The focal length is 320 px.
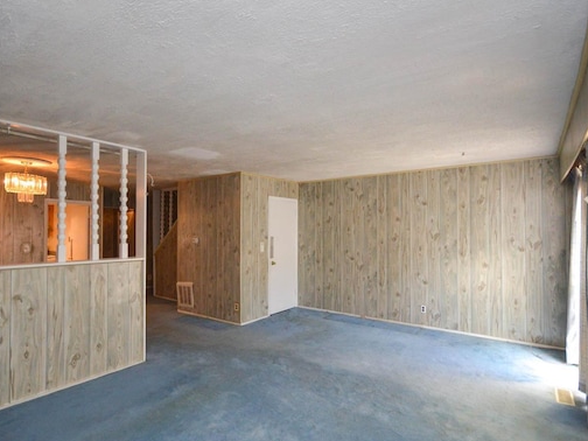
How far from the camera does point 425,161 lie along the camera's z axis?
4.53 metres

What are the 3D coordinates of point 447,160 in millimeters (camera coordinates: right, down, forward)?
(2141, -839, 4459)

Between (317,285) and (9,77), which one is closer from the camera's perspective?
(9,77)

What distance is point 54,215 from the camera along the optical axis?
7639 millimetres

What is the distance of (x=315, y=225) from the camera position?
6.34m

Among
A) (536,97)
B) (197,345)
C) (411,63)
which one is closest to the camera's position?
(411,63)

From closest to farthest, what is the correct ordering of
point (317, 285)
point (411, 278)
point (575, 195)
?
point (575, 195)
point (411, 278)
point (317, 285)

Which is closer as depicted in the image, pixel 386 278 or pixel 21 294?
pixel 21 294

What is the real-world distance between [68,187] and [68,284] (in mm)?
4466

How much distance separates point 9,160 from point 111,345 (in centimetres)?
310

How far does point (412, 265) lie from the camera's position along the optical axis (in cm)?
518

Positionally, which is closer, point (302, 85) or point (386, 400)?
point (302, 85)

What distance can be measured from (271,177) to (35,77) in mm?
4070

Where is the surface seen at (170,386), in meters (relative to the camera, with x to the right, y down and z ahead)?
(-1.21, 1.63, 3.10)

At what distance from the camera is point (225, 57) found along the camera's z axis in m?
1.77

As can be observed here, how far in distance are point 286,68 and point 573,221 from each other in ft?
12.2

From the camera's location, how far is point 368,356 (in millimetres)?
3904

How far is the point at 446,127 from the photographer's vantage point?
3.03 metres

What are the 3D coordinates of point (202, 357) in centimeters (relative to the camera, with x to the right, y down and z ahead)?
(-110, 165, 380)

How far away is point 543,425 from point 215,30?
363cm

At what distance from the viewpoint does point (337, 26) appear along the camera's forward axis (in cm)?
150

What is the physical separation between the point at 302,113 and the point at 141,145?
210cm

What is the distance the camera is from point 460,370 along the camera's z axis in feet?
11.6
